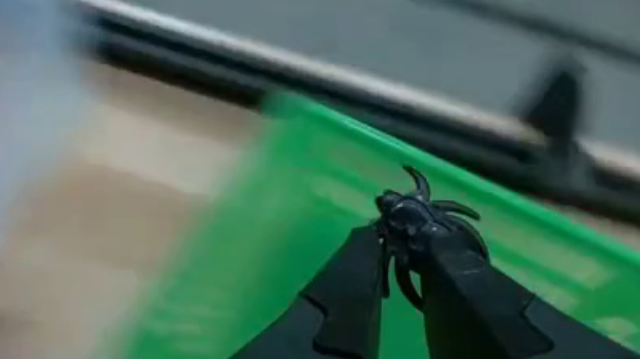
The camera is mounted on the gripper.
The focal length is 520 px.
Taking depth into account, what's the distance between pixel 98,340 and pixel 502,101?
Roughly 1.28 metres.

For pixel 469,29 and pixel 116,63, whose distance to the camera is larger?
Pixel 469,29.

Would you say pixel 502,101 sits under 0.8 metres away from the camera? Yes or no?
No.

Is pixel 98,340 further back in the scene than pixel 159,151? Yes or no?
No.

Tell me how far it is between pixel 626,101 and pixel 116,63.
Roughly 1.42 metres.

